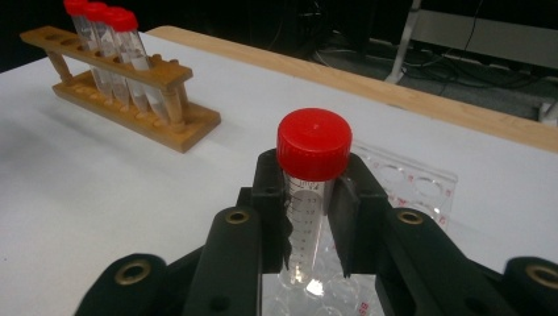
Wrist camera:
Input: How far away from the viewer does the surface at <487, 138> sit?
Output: Estimated at 33.3 centimeters.
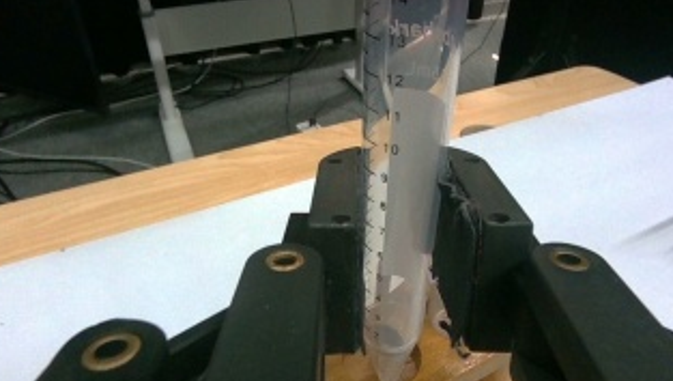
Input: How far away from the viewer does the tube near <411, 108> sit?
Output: Estimated at 7.2 centimeters.
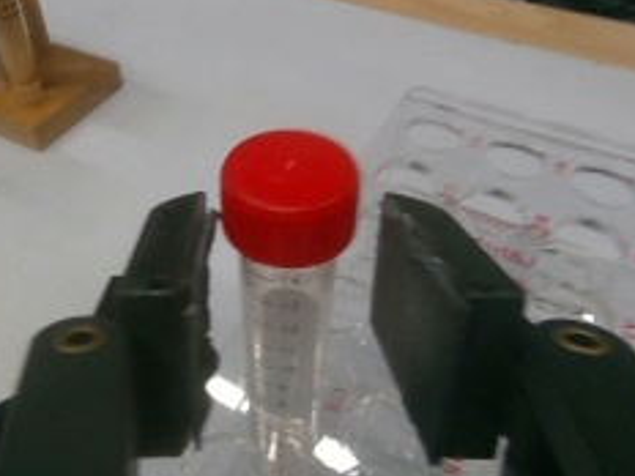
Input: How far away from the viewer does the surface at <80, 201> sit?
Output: Estimated at 25.7 centimeters.
